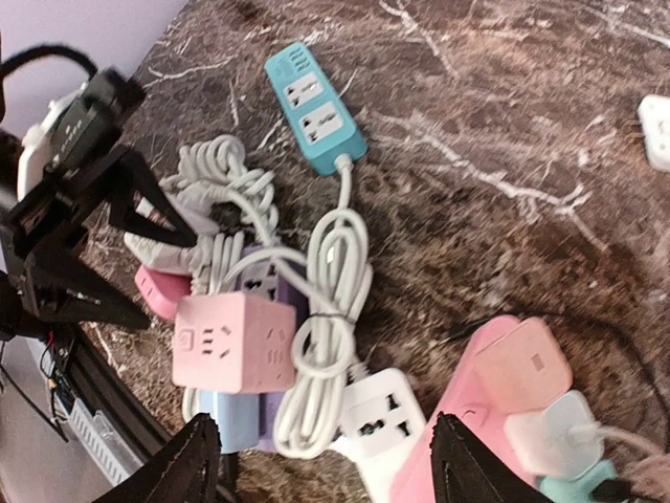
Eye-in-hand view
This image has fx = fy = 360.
Taking image rows numbered from the top, is the row of the white plug located at (382, 421) minus the row of the pink socket cube located at (233, 337) negative or positive? Positive
If a text caption were centered exactly between the pink socket cube located at (233, 337) and the white plug located at (382, 421), on which side of the caption would the pink socket cube located at (233, 337) be: left or right? Left
Would pulling the pink socket cube located at (233, 337) to the right bring it closer to the centre of the photo? Yes
If someone wrongly assumed the pink socket cube located at (233, 337) and the light blue plug located at (327, 131) were equally far from the camera, would they underestimate or overestimate how big the pink socket cube located at (233, 337) is compared with the light blue plug located at (327, 131)? Overestimate
Flicking between left and right images of a stereo camera here, which would appear to jump more: the pink socket cube located at (233, 337) or the light blue plug located at (327, 131)? The pink socket cube
